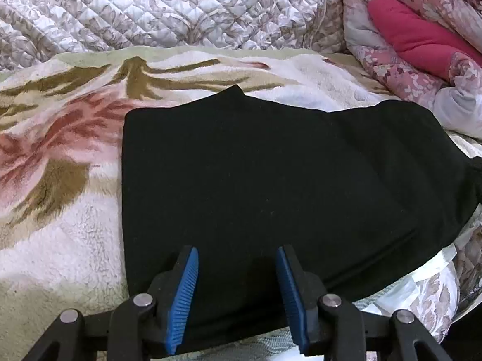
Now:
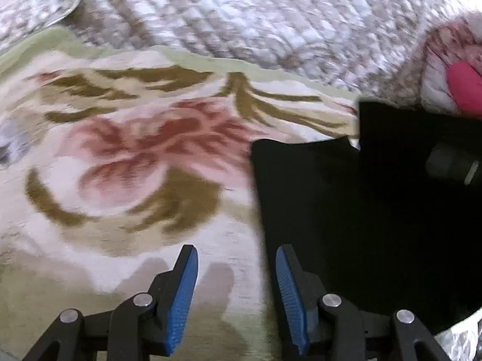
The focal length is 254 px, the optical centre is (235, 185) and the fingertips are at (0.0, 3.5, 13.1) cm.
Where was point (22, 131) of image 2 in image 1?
out of view
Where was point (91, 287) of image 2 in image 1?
out of view
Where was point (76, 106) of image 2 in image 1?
out of view
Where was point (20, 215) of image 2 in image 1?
out of view
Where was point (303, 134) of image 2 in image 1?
[193, 96]
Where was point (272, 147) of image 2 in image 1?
[145, 114]
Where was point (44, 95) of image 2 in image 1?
out of view
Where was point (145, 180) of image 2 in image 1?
[31, 177]
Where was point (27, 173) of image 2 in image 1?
out of view
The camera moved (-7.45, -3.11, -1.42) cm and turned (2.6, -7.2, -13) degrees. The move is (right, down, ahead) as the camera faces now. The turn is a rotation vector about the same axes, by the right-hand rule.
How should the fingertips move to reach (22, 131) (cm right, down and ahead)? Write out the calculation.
In image 1: out of view, so can't triangulate
Depth ~ 16.7 cm
Right of the camera ~ -19.3 cm
Down from the camera ~ -4.9 cm
Offset = (right, down, depth) - fingertips = (-19.3, -4.9, 16.7) - (0.0, 3.5, 13.1) = (-19.3, -8.4, 3.6) cm
Between the fingers? no
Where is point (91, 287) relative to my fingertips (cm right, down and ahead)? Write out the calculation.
In image 1: out of view, so can't triangulate
Depth ~ 12.5 cm
Right of the camera ~ -8.6 cm
Down from the camera ~ 6.1 cm
Offset = (right, down, depth) - fingertips = (-8.6, 6.1, 12.5) - (0.0, 3.5, 13.1) = (-8.6, 2.6, -0.6) cm
Between the fingers? no
